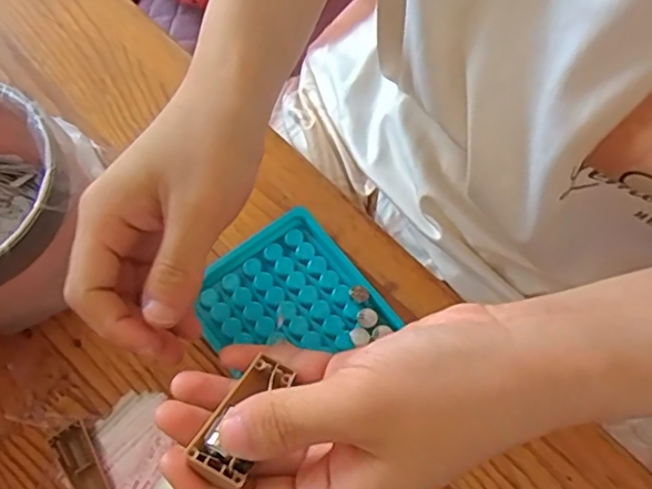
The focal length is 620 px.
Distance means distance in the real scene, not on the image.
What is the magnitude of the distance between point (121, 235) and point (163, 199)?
22 millimetres

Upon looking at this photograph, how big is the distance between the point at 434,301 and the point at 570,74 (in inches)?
6.56

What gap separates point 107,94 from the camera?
0.42 meters

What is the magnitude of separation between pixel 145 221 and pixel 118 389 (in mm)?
146

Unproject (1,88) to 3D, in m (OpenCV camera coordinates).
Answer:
(-0.169, -0.080, 0.317)

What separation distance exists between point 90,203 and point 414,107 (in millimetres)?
210

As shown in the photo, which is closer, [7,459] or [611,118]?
[611,118]

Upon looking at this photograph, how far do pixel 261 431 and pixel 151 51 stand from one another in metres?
0.33

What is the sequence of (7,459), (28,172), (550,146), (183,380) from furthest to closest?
(28,172)
(7,459)
(550,146)
(183,380)

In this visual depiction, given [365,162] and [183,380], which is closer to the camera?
[183,380]

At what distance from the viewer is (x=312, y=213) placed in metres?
0.39

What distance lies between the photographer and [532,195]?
0.917 feet

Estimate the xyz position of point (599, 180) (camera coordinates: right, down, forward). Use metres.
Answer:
(0.115, -0.026, 0.276)

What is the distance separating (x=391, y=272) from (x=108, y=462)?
19.4cm

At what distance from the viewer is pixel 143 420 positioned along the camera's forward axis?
32.8 cm

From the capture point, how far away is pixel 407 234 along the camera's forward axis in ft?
1.31

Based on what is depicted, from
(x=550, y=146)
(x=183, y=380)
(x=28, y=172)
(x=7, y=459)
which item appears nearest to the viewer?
(x=183, y=380)

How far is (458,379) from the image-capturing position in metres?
0.18

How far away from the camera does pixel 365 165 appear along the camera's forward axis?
0.39 m

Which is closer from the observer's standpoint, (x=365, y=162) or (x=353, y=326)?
(x=353, y=326)

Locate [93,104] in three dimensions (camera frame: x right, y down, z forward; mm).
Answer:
(-158, -93, 416)

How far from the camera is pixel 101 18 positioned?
443 mm

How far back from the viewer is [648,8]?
0.676ft
